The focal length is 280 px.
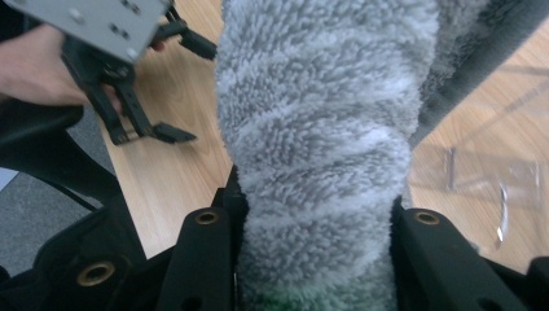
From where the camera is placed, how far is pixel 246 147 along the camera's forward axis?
2.72 inches

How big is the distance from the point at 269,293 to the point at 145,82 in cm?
33.3

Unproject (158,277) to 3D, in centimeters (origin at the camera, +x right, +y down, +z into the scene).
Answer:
(-2.7, 2.9, 6.5)

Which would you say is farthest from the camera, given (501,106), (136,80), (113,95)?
(136,80)

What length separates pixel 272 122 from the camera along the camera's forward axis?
64mm

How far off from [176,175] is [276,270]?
25.2cm

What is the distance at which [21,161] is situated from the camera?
1.132ft

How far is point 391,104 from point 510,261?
0.876ft

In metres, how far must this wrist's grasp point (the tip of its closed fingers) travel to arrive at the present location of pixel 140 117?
0.19

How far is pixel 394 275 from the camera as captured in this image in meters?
0.07

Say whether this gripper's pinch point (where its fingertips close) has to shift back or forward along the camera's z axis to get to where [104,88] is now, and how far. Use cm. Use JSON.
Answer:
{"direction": "forward", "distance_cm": 12.0}

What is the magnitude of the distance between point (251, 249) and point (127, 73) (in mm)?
226

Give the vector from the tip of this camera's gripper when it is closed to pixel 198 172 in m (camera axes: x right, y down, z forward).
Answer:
(-0.087, 0.012, 0.182)

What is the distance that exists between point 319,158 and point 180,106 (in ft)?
0.95

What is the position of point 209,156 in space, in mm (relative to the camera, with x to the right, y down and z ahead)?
(-69, 1, 298)

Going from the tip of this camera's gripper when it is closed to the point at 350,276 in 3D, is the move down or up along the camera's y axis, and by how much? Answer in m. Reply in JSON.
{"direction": "down", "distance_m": 0.021}

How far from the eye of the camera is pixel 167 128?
10.06 inches

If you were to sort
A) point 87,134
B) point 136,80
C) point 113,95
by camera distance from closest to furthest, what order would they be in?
point 113,95
point 136,80
point 87,134

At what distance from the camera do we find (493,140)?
268 millimetres

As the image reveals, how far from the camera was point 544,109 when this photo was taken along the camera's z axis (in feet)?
0.89

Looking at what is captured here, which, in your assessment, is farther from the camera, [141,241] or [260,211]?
[141,241]

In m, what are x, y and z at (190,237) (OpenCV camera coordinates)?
(-0.019, 0.019, 0.064)

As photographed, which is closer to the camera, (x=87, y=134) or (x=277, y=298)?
(x=277, y=298)

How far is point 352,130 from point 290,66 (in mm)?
19

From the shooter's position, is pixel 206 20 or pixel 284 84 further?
pixel 206 20

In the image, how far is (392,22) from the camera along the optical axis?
5.9cm

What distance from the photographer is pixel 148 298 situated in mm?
62
